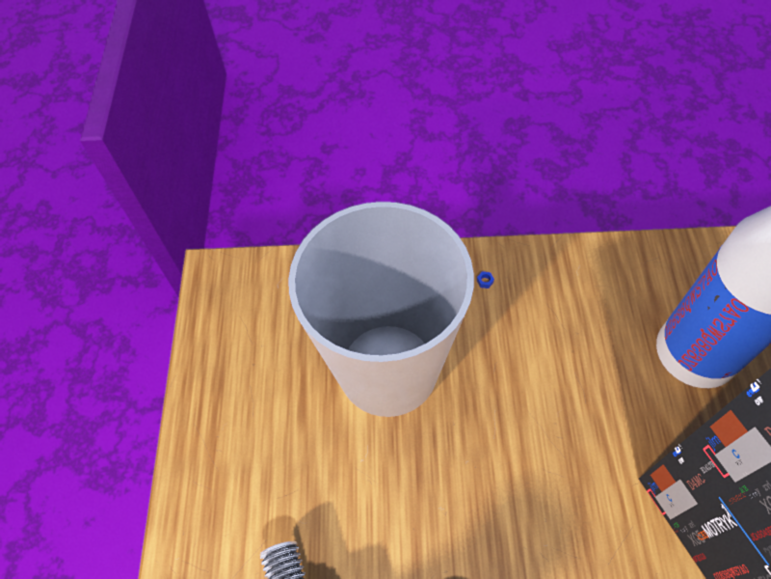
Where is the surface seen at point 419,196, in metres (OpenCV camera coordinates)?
(0.084, -0.228, 1.617)

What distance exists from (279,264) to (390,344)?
0.10m

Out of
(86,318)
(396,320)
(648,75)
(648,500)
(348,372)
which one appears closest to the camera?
(348,372)

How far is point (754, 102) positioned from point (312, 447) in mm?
1779

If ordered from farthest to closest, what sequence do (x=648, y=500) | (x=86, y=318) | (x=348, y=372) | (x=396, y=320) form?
(x=86, y=318), (x=396, y=320), (x=648, y=500), (x=348, y=372)

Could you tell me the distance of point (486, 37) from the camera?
189.1 cm

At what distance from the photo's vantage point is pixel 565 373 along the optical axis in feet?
1.32

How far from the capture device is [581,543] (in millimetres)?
354

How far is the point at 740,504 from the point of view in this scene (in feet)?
0.94

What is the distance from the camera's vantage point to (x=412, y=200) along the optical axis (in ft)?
5.29

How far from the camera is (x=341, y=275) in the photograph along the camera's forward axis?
14.26 inches

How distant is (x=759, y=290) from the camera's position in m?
0.30

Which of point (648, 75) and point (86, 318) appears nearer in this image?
point (86, 318)

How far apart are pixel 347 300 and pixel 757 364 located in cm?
25.2

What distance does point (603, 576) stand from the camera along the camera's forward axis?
34.6cm

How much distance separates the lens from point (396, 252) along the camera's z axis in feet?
1.18

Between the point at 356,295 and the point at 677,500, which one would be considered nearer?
the point at 677,500

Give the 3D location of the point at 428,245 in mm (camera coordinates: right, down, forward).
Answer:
(22, -23, 343)

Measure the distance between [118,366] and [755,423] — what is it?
1.37 m

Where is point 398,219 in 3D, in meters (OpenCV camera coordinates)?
(0.007, -0.036, 0.337)

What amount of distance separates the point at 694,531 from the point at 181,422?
28.8cm

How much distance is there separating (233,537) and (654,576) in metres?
0.23
